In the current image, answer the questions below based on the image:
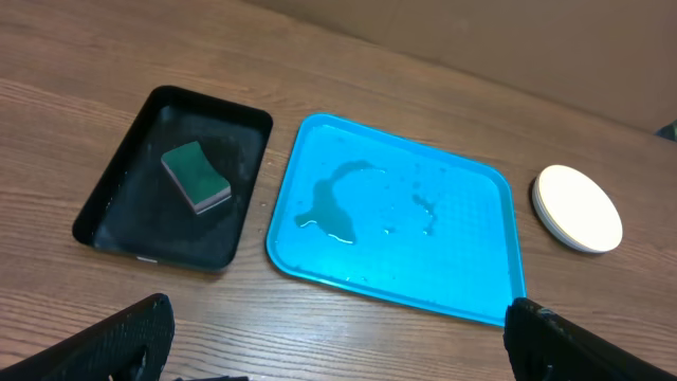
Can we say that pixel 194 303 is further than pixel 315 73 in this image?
No

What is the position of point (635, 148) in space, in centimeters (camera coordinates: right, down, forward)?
(76.9, -11.1, 88.3)

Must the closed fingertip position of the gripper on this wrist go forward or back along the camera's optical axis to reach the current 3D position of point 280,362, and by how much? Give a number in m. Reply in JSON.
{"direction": "forward", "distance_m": 0.318}

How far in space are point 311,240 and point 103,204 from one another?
0.278 meters

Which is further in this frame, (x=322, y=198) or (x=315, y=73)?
(x=315, y=73)

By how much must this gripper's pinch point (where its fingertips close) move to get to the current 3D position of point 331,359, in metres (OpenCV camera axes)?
(-0.009, 0.178, 0.335)

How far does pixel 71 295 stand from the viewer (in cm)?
38.9

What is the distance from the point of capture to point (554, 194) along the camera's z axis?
2.225ft

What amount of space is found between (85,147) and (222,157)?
0.613 ft

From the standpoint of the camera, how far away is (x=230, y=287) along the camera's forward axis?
442 millimetres

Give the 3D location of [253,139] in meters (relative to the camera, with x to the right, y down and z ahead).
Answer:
(-0.142, -0.086, 0.565)

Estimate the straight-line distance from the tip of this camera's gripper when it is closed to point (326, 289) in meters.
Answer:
0.393

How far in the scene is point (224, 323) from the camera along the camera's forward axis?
0.418 metres

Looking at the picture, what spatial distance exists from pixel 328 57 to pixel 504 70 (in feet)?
1.420

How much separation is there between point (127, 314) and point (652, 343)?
79.9 cm

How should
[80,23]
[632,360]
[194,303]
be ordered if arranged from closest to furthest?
1. [632,360]
2. [194,303]
3. [80,23]

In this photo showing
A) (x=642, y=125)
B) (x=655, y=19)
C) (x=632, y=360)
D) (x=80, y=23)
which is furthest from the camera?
(x=642, y=125)

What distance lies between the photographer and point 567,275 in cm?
60.3

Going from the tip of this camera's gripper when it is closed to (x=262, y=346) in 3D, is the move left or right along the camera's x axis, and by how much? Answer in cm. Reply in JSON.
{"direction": "left", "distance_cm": 9.2}

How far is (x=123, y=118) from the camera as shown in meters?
0.523

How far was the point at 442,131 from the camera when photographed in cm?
70.8

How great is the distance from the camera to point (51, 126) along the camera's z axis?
48.4cm

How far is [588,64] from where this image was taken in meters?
0.789

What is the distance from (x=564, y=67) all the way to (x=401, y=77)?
39.7 cm

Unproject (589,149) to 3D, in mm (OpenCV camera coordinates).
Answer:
(606, -101, 824)

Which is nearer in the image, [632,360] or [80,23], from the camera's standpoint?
[632,360]

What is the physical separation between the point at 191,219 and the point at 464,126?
571 millimetres
